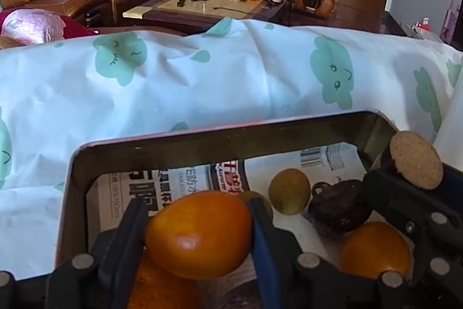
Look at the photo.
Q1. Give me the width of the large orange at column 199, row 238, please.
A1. Approx. 0.038 m

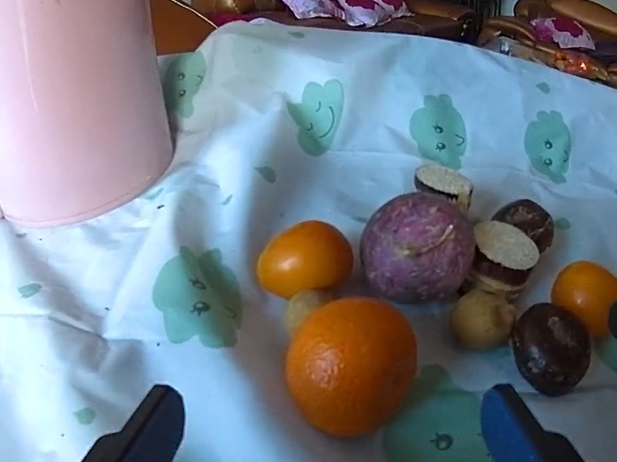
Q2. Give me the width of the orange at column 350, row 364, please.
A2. Approx. 0.042 m

